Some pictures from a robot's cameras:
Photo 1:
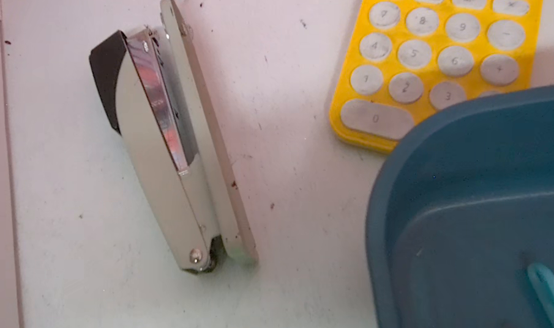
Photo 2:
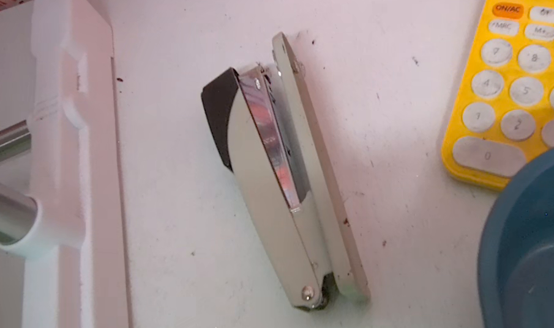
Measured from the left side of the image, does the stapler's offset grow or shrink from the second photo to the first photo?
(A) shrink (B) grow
(A) shrink
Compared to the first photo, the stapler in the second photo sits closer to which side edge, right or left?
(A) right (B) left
(A) right
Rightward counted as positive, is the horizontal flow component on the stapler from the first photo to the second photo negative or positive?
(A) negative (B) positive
(B) positive
